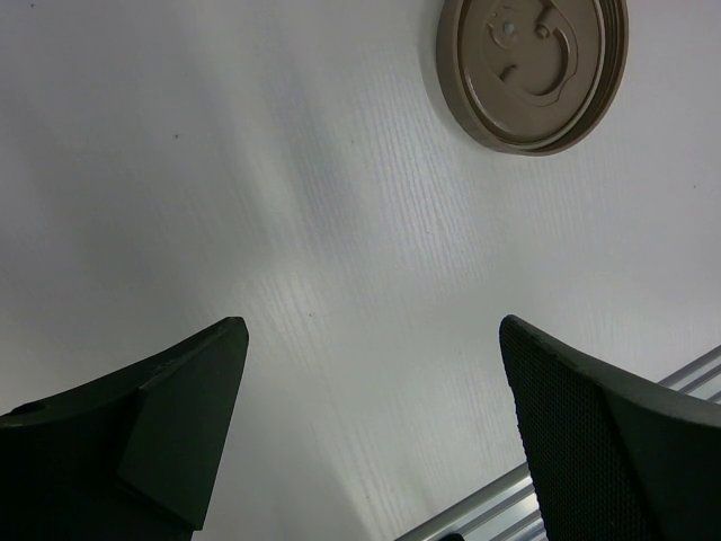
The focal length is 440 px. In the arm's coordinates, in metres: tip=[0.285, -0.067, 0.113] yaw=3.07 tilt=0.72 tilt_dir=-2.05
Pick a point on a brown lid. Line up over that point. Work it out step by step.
Brown lid: at (532, 68)
Spot straight below the gripper: (311, 270)
Offset right in the image ≈ 0.130 m
Offset up in the image ≈ 0.110 m
Image right, in the arm's axes = (cos(yaw), sin(yaw)) = (cos(3.07), sin(3.07)) = (-0.997, 0.072)
Image up, in the arm's axes = (-sin(yaw), cos(yaw)) = (-0.072, -0.997)
Move = offset right × image right + offset up × image up = 0.130 × (-0.997, 0.072) + 0.110 × (-0.072, -0.997) = (-0.138, -0.100) m
Target = tip + move = (0.285, -0.067) + (-0.138, -0.100) = (0.147, -0.167) m
Distance to move = √((-0.138)² + (-0.100)²) = 0.170 m
Already lined up (within 0.02 m)? 0.170 ≥ 0.02, so no
